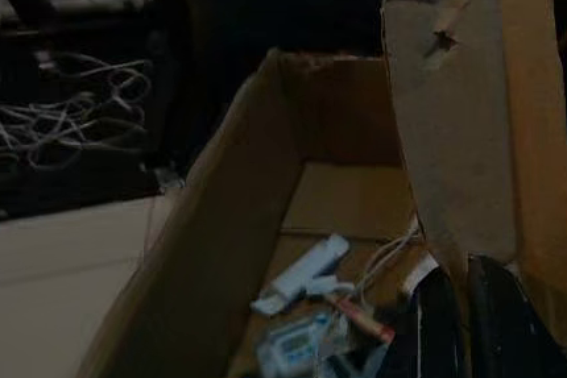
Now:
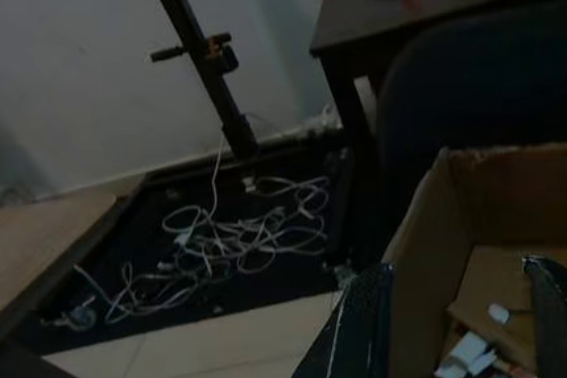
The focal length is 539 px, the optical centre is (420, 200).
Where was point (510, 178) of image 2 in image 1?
[350, 90]
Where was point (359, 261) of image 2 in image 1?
[183, 164]
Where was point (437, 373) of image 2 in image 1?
[254, 304]
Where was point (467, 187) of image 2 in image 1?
[301, 96]
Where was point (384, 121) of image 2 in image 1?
[200, 6]
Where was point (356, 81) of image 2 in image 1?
out of view
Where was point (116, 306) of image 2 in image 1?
out of view
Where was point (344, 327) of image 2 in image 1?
on the gripper
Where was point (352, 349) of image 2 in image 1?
on the gripper
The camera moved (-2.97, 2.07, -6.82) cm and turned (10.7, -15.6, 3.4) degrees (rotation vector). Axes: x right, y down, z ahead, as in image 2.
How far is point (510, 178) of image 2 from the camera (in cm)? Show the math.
Same point in image 1: (350, 90)
Lens distortion: small
Corrected for the turn = (350, 90) rotated by (-10.7, 15.6, -3.4) degrees = (495, 193)
Shift in x = 495 − 510 = -15 px
Pixels from centre = 495 − 420 = 75 px
Depth = (focal length × move right − pixels from centre × move ahead) ÷ shift = (539 × (-2.97) − 75 × (-6.82)) ÷ (-15) = (-1600.83 − (-511.5)) ÷ (-15) = -1089.33 ÷ (-15) = 72.6 cm
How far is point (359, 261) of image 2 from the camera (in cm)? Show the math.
Same point in image 1: (183, 164)
Lens distortion: small
Corrected for the turn = (183, 164) rotated by (-10.7, 15.6, -3.4) degrees = (344, 273)
Shift in x = 344 − 359 = -15 px
Pixels from centre = 344 − 420 = -76 px
Depth = (focal length × move right − pixels from centre × move ahead) ÷ shift = (539 × (-2.97) − (-76) × (-6.82)) ÷ (-15) = (-1600.83 − 518.32) ÷ (-15) = -2119.15 ÷ (-15) = 141.3 cm
